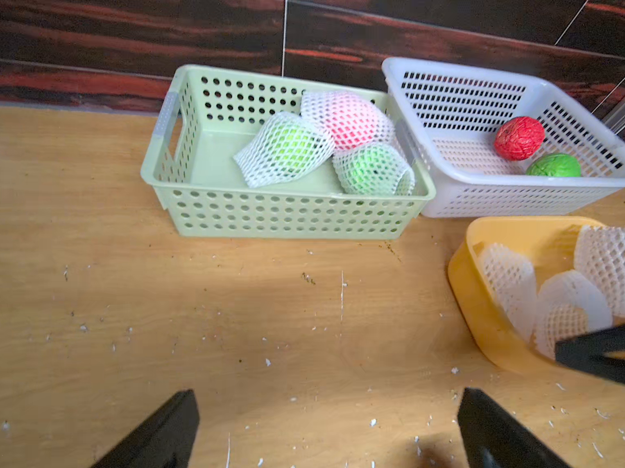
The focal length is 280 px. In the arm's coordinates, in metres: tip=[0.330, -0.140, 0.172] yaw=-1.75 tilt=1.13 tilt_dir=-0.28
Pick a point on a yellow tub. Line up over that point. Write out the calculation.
Yellow tub: at (474, 297)
Where the gripper would land: (281, 444)
Error right in the image ≈ 0.189 m
Error up in the image ≈ 0.122 m
Image right, in the arm's axes = (cos(yaw), sin(yaw)) = (cos(-1.75), sin(-1.75)) = (-0.178, -0.984)
Image up, in the arm's axes = (-sin(yaw), cos(yaw)) = (0.984, -0.178)
Move = error right × image right + error up × image up = 0.189 × (-0.178, -0.984) + 0.122 × (0.984, -0.178) = (0.086, -0.208) m
Target = tip + move = (0.330, -0.140) + (0.086, -0.208) = (0.416, -0.348) m
Distance to move = √(0.086² + (-0.208)²) = 0.225 m
Already lined up (within 0.02 m)? 0.225 ≥ 0.02, so no
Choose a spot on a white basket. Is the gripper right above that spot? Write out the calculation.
White basket: at (517, 199)
Where the gripper would land: (281, 444)
Error right in the image ≈ 0.272 m
Error up in the image ≈ 0.243 m
Image right, in the arm's axes = (cos(yaw), sin(yaw)) = (cos(-1.75), sin(-1.75)) = (-0.178, -0.984)
Image up, in the arm's axes = (-sin(yaw), cos(yaw)) = (0.984, -0.178)
Move = error right × image right + error up × image up = 0.272 × (-0.178, -0.984) + 0.243 × (0.984, -0.178) = (0.191, -0.311) m
Target = tip + move = (0.330, -0.140) + (0.191, -0.311) = (0.521, -0.451) m
Distance to move = √(0.191² + (-0.311)²) = 0.365 m
Lined up (within 0.02 m)? 0.365 ≥ 0.02, so no
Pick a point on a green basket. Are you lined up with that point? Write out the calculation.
Green basket: at (289, 217)
Where the gripper would land: (281, 444)
Error right in the image ≈ -0.012 m, ignoring height (the point only appears right of the landing spot because of the viewpoint)
Error up in the image ≈ 0.188 m
Image right, in the arm's axes = (cos(yaw), sin(yaw)) = (cos(-1.75), sin(-1.75)) = (-0.178, -0.984)
Image up, in the arm's axes = (-sin(yaw), cos(yaw)) = (0.984, -0.178)
Move = error right × image right + error up × image up = -0.012 × (-0.178, -0.984) + 0.188 × (0.984, -0.178) = (0.187, -0.022) m
Target = tip + move = (0.330, -0.140) + (0.187, -0.022) = (0.517, -0.162) m
Distance to move = √(0.187² + (-0.022)²) = 0.188 m
Lined up (within 0.02 m)? 0.188 ≥ 0.02, so no
